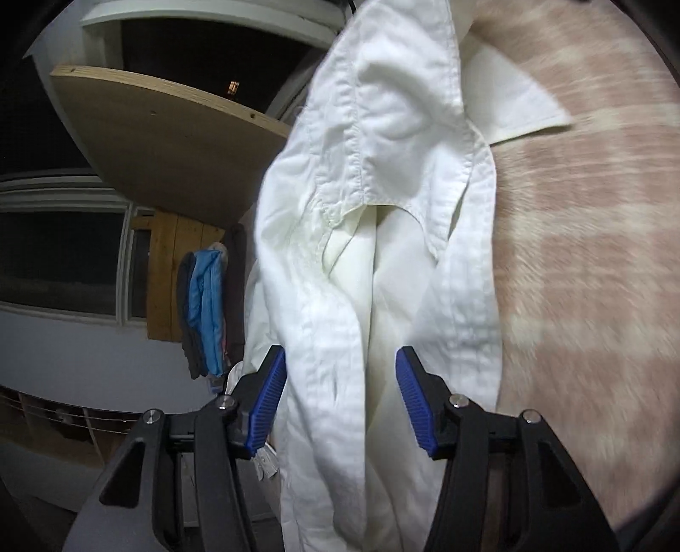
Estimate depth: pixel (504, 173). Measure in inches. Digits only. 3.5
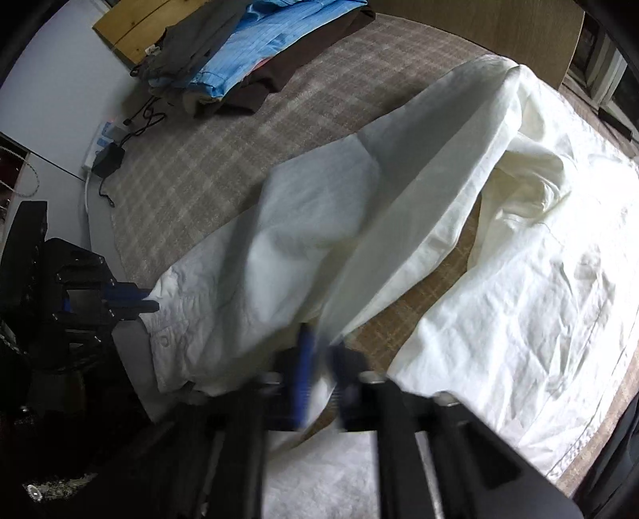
Estimate depth: pixel (385, 225). Measure in inches. Digits only. 5.7
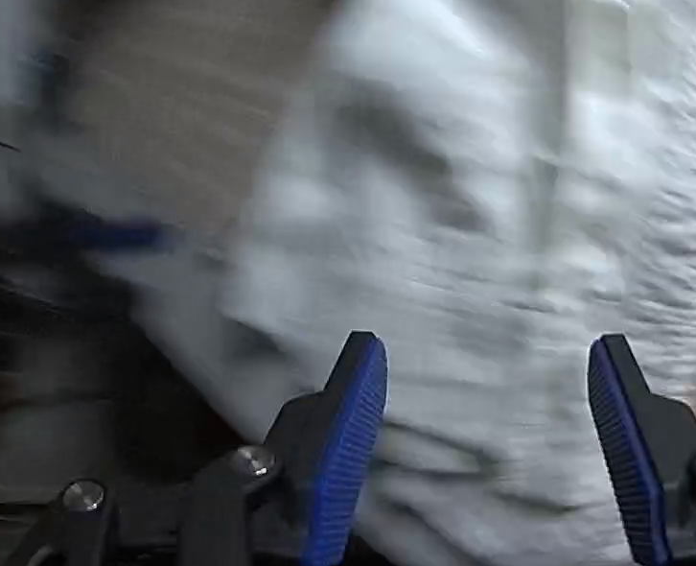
Estimate depth: pixel (304, 162). Measure in inches. Digits only. 12.7
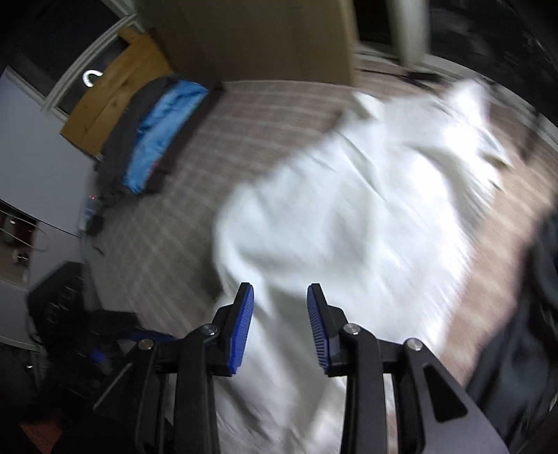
Estimate depth: pixel (372, 371). Measure in inches. Digits only. 2.0
